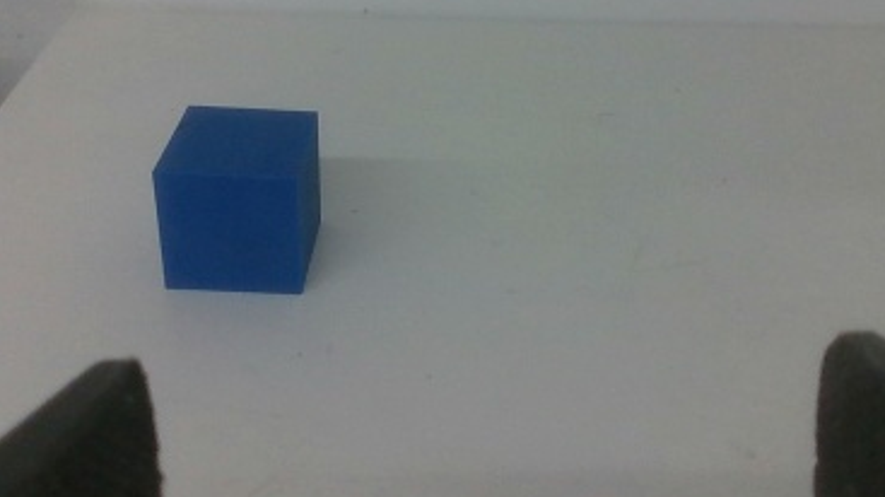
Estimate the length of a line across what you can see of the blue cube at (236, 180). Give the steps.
Actual size ≈ 6.9 cm
Edges: (236, 109), (236, 290)
Size in pixels = 290 - 109 = 181 px
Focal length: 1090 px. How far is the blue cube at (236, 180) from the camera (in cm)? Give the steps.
Depth = focal length · actual size / size in pixels = 1090 · 6.9 / 181 = 41.6 cm
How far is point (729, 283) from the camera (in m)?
0.427
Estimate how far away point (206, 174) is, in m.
0.383
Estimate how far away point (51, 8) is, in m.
0.655
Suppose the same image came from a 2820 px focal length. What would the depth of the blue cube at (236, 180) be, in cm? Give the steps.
Depth = focal length · actual size / size in pixels = 2820 · 6.9 / 181 = 107.5 cm
